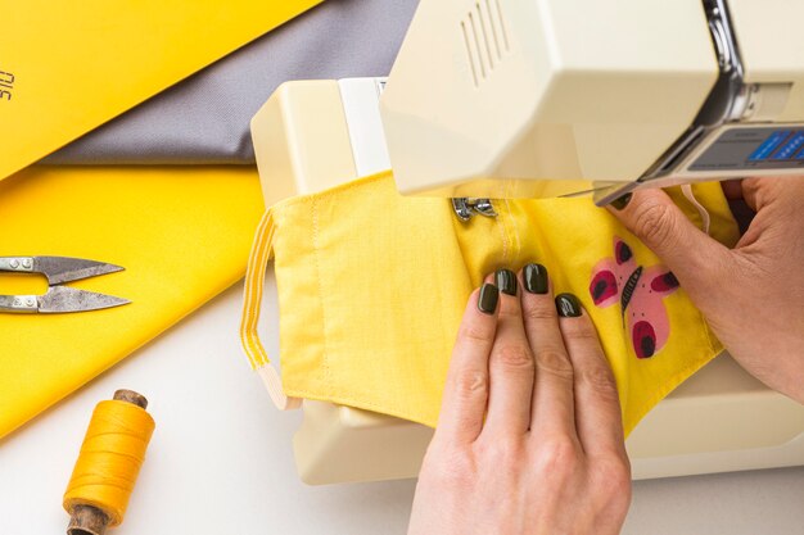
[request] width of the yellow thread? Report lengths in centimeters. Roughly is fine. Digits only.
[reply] 3
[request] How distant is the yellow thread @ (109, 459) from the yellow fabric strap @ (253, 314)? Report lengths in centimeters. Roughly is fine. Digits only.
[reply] 10
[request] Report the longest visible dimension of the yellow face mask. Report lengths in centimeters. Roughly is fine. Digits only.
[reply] 21
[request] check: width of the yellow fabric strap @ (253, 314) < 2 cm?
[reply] yes
